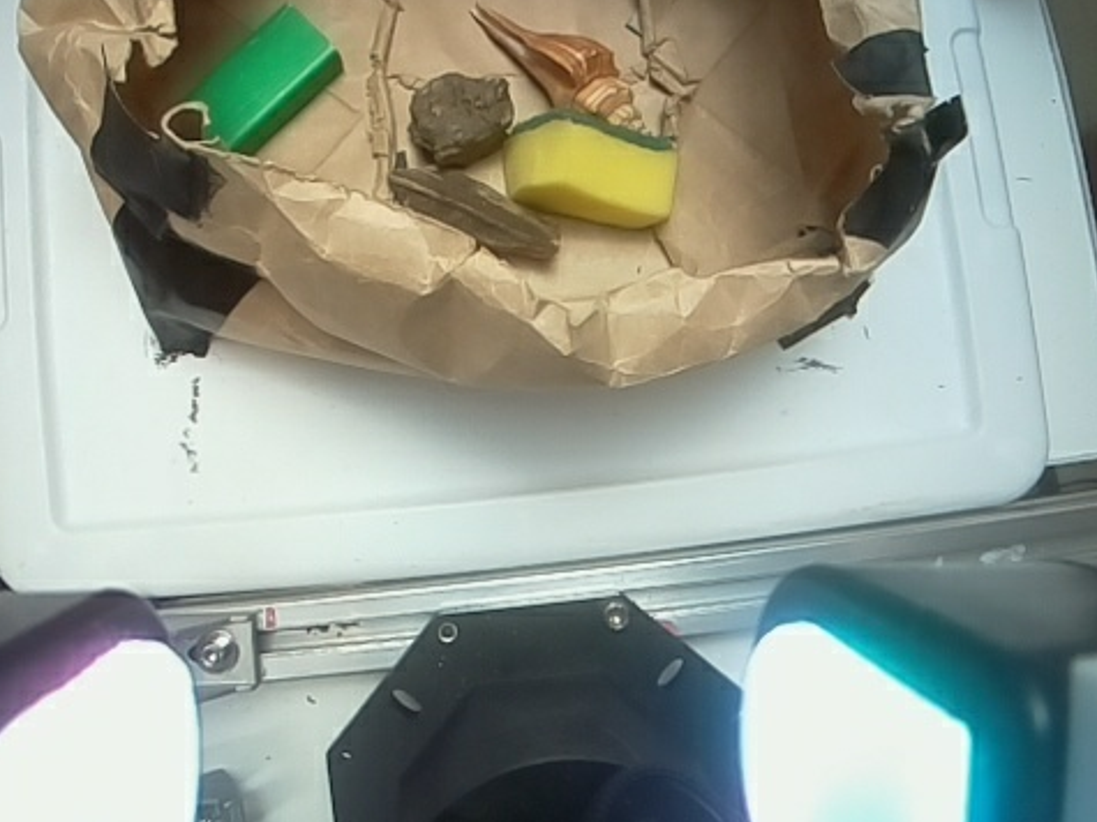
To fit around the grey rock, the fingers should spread 3.8 centimeters.
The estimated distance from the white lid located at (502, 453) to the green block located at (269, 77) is 16.7 centimeters.
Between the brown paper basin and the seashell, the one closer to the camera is the brown paper basin.
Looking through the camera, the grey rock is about 27.5 centimeters away.
